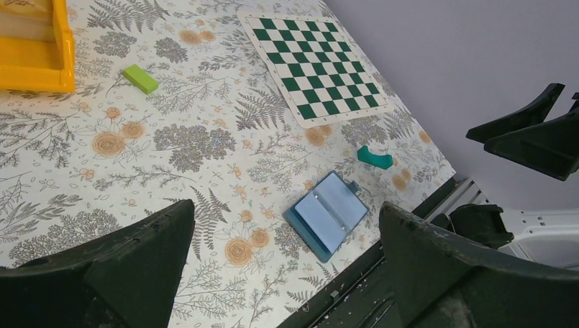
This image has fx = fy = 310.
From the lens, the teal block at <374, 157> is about 66.5 cm away.
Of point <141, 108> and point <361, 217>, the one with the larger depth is point <361, 217>.
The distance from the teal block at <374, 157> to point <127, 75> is 49.1 cm.
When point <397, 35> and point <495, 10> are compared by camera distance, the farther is point <397, 35>.
